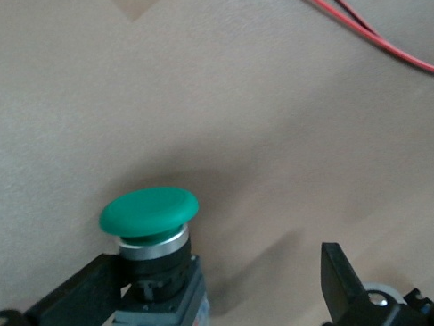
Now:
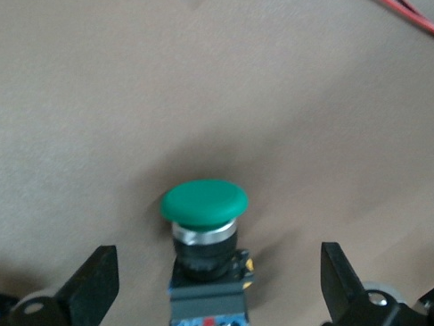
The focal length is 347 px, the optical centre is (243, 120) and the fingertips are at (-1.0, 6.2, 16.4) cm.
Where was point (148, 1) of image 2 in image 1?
[84, 10]
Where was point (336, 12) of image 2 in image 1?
[286, 25]
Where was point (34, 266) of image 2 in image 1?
out of view
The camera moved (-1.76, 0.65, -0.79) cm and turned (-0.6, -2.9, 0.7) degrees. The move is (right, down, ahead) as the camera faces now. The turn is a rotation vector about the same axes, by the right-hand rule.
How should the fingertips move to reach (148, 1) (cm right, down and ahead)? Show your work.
Match in image 1: (84, 10)
Lens distortion: small
With the camera's turn undone = (84, 10) rotated by (0.6, 2.9, -0.7) degrees = (103, 10)
Shift in x = 103 − 148 = -45 px
Pixels from centre = 103 − 243 = -140 px
Depth = (focal length × move right − pixels from centre × move ahead) / shift = (347 × (-1.76) − (-140) × (-0.79)) / (-45) = (-610.72 − 110.6) / (-45) = -721.32 / (-45) = 16.0 cm
Right of the camera = (x − centre x) × depth / focal length = (148 − 243) × 16.0 / 347 = -4.4 cm
Down from the camera = (y − centre y) × depth / focal length = (1 − 120) × 16.0 / 347 = -5.5 cm
From the fingertips = (right, down, depth) − fingertips = (-4.4, -5.5, 16.0) − (-1.0, 6.2, 16.4) = (-3.4, -11.7, -0.4) cm
Is that point where the fingertips would close? no
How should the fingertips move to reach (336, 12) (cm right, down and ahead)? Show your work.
Match in image 1: (286, 25)
Lens distortion: small
With the camera's turn undone = (286, 25) rotated by (0.6, 2.9, -0.7) degrees = (303, 20)
Shift in x = 303 − 336 = -33 px
Pixels from centre = 303 − 243 = 60 px
Depth = (focal length × move right − pixels from centre × move ahead) / shift = (347 × (-1.76) − 60 × (-0.79)) / (-33) = (-610.72 − (-47.4)) / (-33) = -563.32 / (-33) = 17.1 cm
Right of the camera = (x − centre x) × depth / focal length = (336 − 243) × 17.1 / 347 = 4.6 cm
Down from the camera = (y − centre y) × depth / focal length = (12 − 120) × 17.1 / 347 = -5.3 cm
From the fingertips = (right, down, depth) − fingertips = (4.6, -5.3, 17.1) − (-1.0, 6.2, 16.4) = (5.6, -11.5, 0.7) cm
Is that point where the fingertips would close? no
